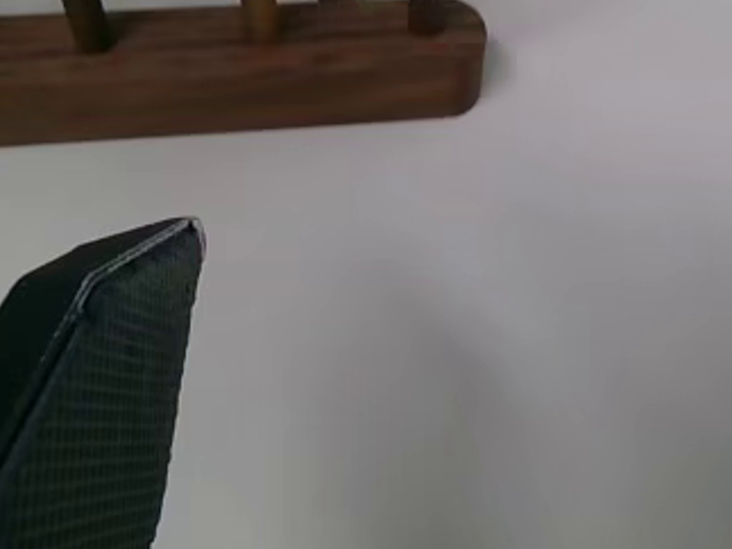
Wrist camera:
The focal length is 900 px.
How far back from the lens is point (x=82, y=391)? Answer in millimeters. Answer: 72
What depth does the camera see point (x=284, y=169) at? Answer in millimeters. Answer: 199
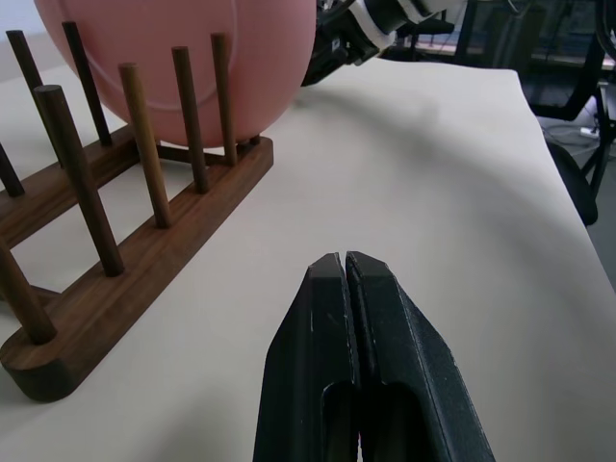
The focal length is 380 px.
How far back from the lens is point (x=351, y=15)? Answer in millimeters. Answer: 353
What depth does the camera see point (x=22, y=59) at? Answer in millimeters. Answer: 214
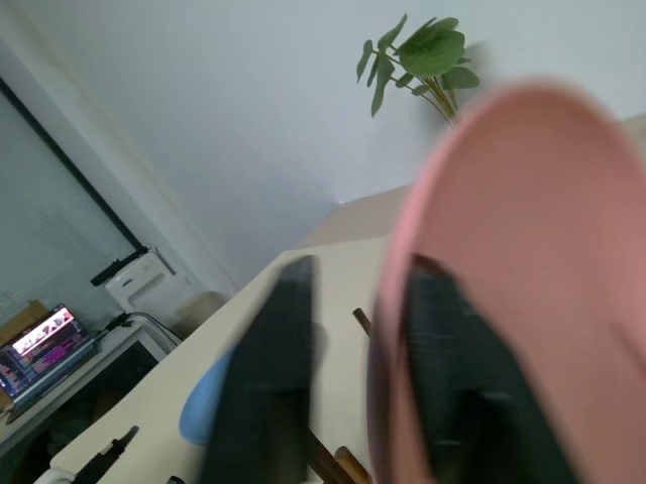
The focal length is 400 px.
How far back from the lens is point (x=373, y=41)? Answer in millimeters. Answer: 693
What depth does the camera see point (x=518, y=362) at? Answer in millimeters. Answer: 68
